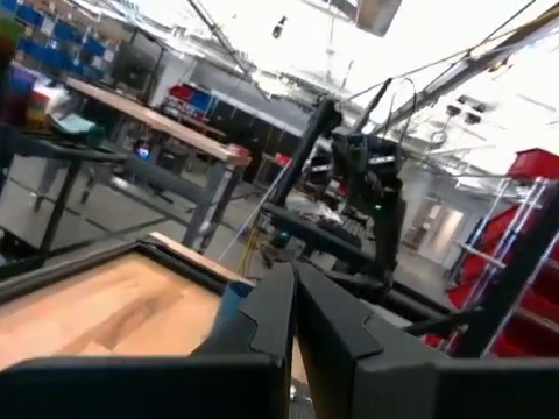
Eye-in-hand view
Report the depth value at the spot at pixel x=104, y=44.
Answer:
465.6 centimeters from the camera.
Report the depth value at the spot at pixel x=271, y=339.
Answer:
6.3 centimeters from the camera.
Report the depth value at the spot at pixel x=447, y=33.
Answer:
330.8 centimeters from the camera.
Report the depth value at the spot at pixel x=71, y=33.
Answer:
453.9 centimeters from the camera.
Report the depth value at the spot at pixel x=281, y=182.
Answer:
141.1 centimeters from the camera.
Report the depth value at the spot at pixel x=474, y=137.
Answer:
446.7 centimeters from the camera.
